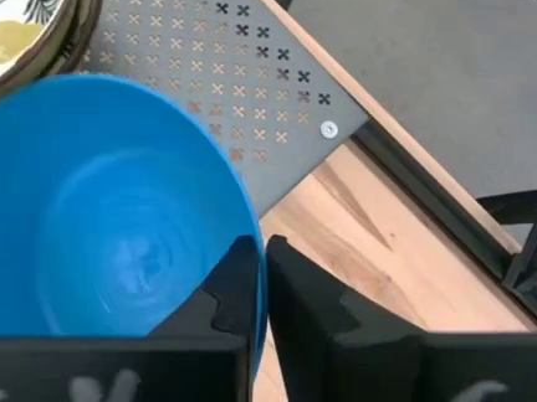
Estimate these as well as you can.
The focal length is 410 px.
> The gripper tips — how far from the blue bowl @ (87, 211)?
approx 7.9 cm
